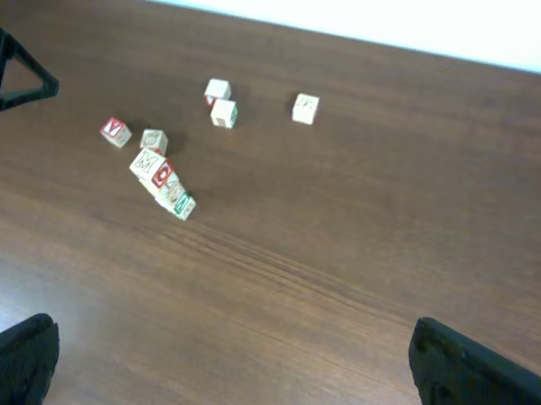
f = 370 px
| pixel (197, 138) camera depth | 22.3 inches. |
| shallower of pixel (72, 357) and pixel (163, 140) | Pixel (72, 357). |
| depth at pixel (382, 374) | 17.6 inches. |
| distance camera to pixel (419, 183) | 20.9 inches. |
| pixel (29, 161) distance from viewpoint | 22.1 inches. |
